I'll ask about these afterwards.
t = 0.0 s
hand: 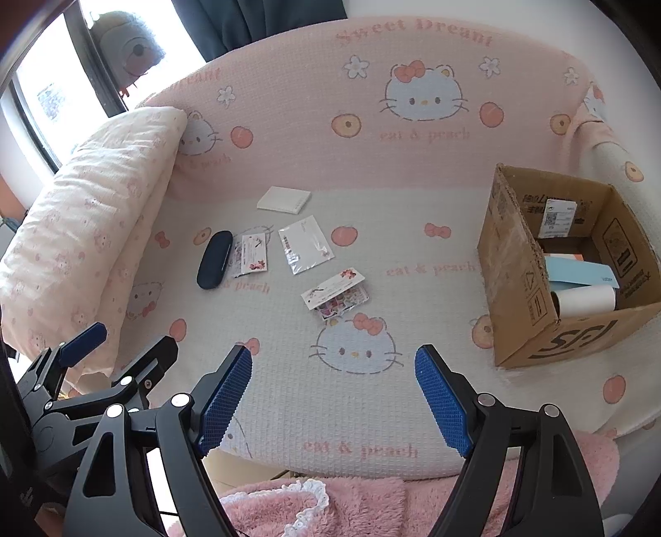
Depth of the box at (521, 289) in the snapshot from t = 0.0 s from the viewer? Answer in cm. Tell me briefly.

The box at (521, 289) in the snapshot from t = 0.0 s sits about 24.3 cm away.

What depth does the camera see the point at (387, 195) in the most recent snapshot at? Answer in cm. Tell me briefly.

The depth is 56.7 cm.

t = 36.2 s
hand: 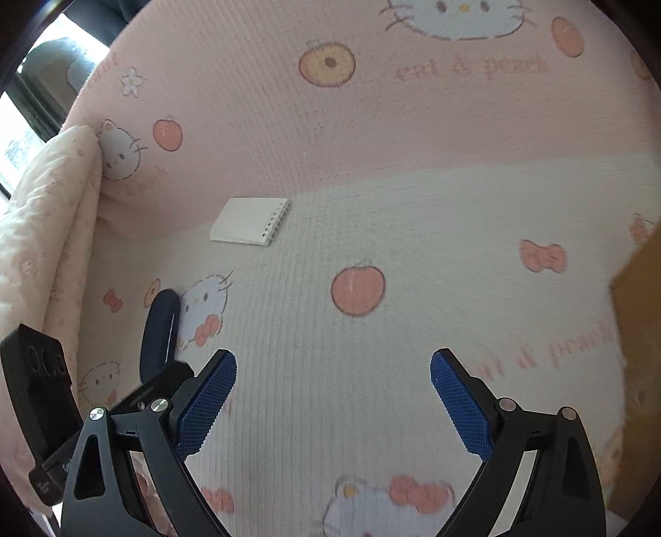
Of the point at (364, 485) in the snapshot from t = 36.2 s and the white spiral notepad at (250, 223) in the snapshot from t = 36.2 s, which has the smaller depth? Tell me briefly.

Looks like the point at (364, 485) in the snapshot from t = 36.2 s.

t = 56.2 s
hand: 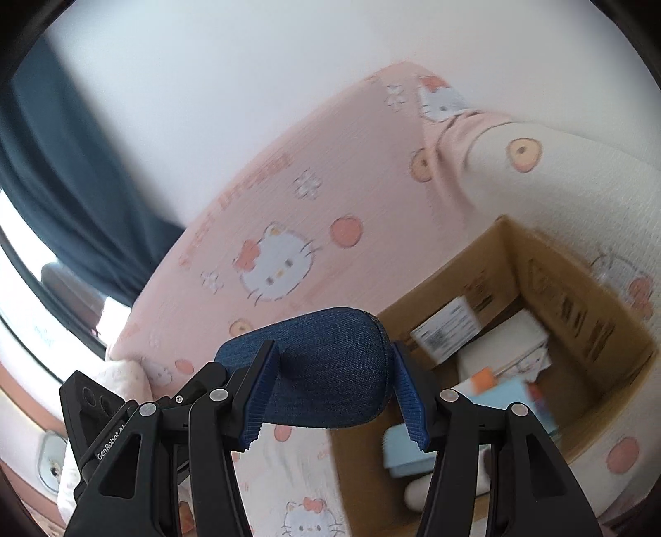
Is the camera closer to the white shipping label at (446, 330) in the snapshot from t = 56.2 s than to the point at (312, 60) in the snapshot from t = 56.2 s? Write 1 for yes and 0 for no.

1

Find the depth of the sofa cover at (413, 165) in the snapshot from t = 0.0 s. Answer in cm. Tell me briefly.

The depth is 54.3 cm.

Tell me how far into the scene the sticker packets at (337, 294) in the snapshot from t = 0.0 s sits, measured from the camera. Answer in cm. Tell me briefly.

Approximately 42.9 cm.

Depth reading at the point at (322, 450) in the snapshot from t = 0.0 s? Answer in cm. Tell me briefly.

Close to 31.6 cm.

